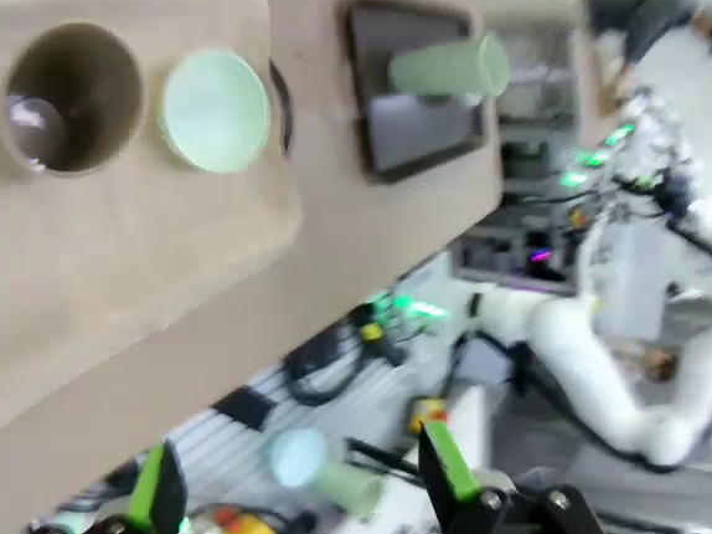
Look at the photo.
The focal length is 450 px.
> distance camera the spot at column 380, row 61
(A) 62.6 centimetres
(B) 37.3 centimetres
A
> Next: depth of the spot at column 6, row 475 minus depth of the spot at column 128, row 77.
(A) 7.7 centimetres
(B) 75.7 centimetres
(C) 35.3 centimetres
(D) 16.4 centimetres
A
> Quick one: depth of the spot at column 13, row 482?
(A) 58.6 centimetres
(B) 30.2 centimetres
B
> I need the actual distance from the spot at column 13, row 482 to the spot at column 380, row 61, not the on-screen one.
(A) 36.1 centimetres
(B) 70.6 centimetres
B
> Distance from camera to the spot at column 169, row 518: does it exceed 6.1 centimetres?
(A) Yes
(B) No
A
